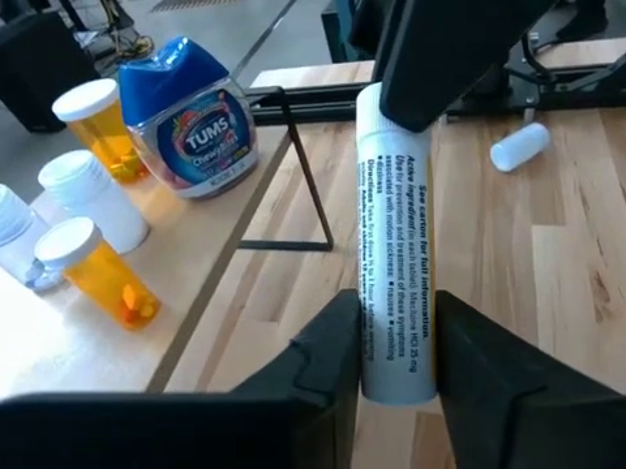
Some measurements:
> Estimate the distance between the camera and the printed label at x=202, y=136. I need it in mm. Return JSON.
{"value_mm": 263}
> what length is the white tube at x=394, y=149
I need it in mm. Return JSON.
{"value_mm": 66}
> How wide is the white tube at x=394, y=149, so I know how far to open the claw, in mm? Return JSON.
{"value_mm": 17}
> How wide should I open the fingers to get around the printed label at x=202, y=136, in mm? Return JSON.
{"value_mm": 59}
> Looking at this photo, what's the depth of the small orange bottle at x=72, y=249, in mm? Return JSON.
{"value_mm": 182}
